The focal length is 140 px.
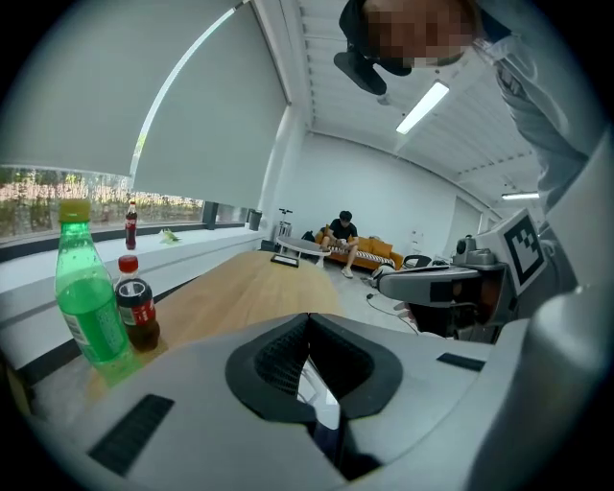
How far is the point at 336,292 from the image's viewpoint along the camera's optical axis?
595mm

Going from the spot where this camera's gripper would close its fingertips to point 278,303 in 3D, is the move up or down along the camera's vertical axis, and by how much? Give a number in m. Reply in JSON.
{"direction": "down", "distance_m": 0.126}

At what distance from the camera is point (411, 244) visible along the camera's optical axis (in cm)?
300.9

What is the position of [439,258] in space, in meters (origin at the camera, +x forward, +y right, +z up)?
(3.044, 3.532, -0.347)

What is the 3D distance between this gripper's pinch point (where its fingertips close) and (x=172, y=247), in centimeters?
102.1

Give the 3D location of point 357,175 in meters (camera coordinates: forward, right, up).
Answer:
(3.067, 1.168, 1.615)

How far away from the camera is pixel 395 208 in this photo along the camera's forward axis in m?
3.099

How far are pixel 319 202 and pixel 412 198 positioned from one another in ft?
7.619

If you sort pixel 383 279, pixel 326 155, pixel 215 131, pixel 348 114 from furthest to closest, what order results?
pixel 326 155, pixel 348 114, pixel 215 131, pixel 383 279

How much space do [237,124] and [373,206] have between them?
3040mm

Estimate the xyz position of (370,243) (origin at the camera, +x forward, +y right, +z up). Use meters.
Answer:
(3.058, 1.417, 0.052)

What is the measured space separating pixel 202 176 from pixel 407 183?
13.183 ft

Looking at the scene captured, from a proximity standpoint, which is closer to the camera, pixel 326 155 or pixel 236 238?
pixel 236 238

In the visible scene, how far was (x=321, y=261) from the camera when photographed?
2504 mm

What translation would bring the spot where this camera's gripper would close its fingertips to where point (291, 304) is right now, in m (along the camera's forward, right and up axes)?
(0.326, -0.058, -0.134)

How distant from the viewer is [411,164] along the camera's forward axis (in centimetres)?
292.2

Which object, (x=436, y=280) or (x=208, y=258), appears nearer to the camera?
(x=436, y=280)

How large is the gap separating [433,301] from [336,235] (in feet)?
8.608

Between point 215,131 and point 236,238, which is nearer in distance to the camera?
point 215,131

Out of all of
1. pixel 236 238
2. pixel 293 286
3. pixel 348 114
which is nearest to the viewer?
pixel 293 286

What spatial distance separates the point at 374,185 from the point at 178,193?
3.530 metres

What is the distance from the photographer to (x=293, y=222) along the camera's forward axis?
10.750ft

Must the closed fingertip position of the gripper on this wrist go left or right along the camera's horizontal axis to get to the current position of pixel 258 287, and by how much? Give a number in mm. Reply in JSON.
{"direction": "left", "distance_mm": 177}

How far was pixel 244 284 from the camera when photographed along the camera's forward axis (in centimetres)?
47.1

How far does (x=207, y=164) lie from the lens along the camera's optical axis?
3.254ft

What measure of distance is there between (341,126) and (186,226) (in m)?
3.578

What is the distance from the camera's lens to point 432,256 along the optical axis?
3.188 m
